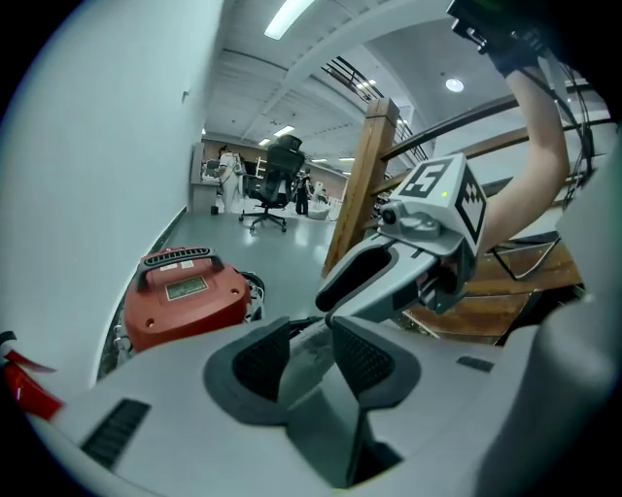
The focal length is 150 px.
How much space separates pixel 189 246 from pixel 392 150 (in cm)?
159.9

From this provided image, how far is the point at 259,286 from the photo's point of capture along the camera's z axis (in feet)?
2.62

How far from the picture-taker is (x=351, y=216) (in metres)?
0.88

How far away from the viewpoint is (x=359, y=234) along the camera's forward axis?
2.978ft

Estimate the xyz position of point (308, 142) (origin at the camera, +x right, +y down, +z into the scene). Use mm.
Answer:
(-89, -3527, 4301)

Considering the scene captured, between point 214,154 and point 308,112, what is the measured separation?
3.80m

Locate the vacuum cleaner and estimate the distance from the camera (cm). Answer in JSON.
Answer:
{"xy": [185, 297], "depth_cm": 15.7}

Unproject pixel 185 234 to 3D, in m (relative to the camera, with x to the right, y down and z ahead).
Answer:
(-1.221, -0.123, 1.162)

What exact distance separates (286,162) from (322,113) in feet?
8.78

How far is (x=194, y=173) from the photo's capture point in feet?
5.37

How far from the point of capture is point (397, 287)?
97 millimetres

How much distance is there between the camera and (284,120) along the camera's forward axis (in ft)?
10.90

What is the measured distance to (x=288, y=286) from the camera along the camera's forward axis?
90.6 cm

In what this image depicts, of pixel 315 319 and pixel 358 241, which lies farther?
pixel 358 241

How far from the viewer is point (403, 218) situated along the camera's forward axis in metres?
0.13

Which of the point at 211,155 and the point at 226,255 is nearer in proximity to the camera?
the point at 226,255

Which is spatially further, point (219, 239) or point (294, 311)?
point (219, 239)

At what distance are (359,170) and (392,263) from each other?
0.86m
